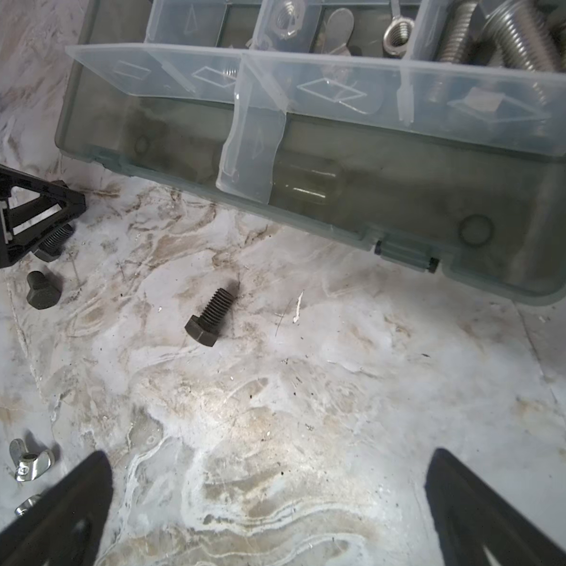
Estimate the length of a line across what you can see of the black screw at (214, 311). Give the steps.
Actual size ≈ 3.5 cm
Edge pixels: (196, 339), (228, 291)
Size in pixels = √((228 − 196)² + (339 − 291)²) = 58 px
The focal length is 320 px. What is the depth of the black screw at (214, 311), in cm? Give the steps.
Distance from the camera = focal length × actual size ÷ size in pixels = 320 × 3.5 ÷ 58 = 19.3 cm
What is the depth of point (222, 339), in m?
0.22
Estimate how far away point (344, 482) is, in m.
0.18
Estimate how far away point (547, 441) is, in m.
0.15
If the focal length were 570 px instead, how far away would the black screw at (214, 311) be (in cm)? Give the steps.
Distance from the camera = focal length × actual size ÷ size in pixels = 570 × 3.5 ÷ 58 = 34.4 cm
